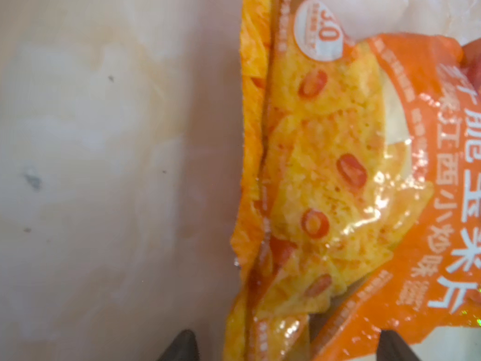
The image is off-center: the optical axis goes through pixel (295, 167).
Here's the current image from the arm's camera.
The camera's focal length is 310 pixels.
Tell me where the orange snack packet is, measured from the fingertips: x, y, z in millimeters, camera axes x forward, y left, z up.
(-16, -19, 53)
